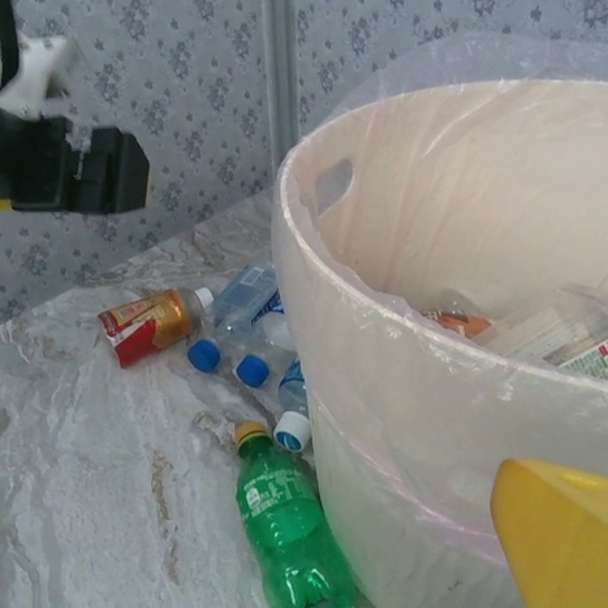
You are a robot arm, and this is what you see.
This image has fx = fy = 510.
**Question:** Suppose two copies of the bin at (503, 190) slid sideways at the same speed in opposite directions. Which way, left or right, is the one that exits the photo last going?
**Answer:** left

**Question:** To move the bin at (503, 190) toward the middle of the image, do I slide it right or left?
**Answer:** left

